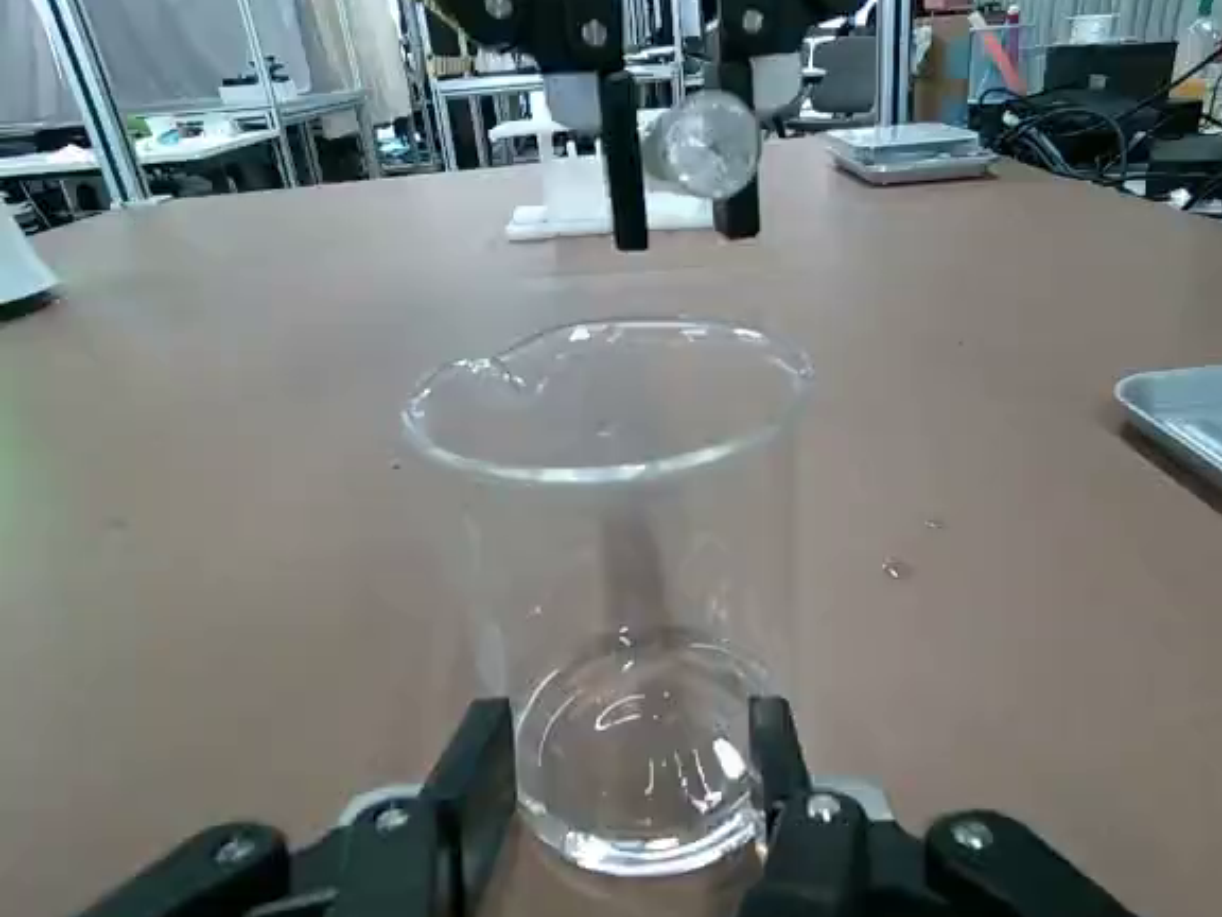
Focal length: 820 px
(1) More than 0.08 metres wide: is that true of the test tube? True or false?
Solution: False
